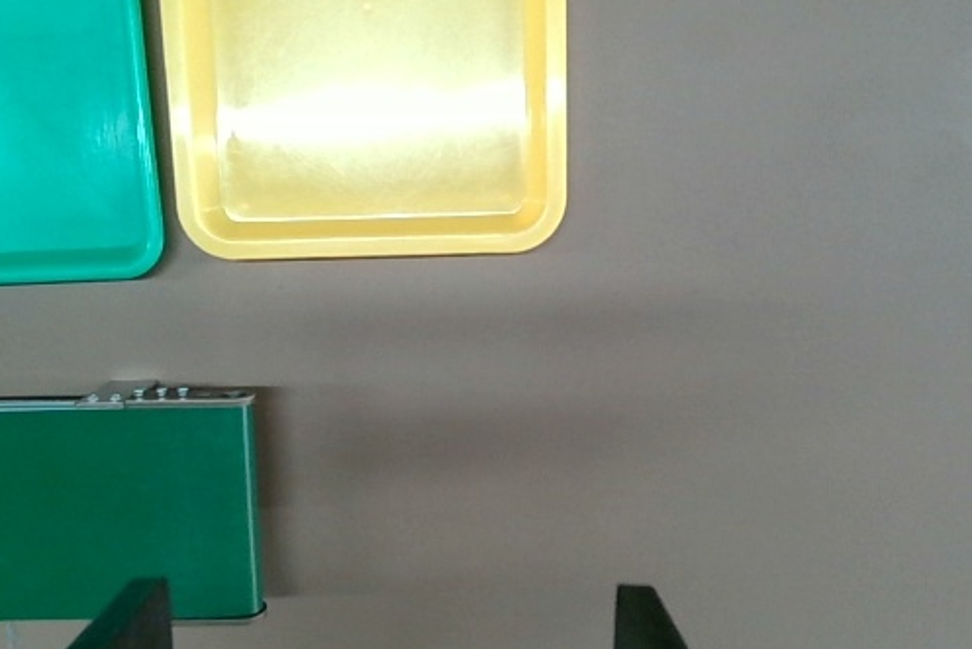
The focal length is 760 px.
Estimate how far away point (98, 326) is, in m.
0.550
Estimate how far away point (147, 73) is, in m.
0.521
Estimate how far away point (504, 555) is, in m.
0.582
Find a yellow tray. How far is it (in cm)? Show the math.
Pixel: (363, 4)
Edges: (165, 55), (563, 55)
Size in pixels = 563 - 165 = 398 px
True size ~ 26.3 cm
Distance = focal length * true size / size in pixels = 760 * 26.3 / 398 = 50.2 cm
